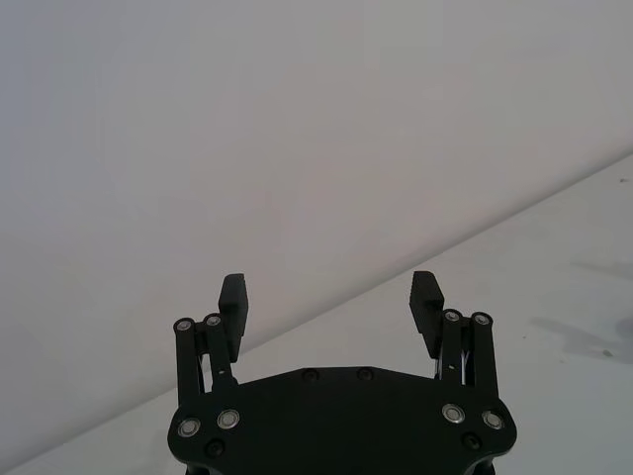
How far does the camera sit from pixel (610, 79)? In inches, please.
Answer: That's 22.0 in.
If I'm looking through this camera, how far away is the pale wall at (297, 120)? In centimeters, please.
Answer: It's 38.0 cm away.
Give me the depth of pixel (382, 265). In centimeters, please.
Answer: Close to 50.1 cm.
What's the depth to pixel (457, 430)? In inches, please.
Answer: Approximately 3.8 in.
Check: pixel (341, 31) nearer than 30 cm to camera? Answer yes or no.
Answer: no
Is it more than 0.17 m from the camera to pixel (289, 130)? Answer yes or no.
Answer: yes
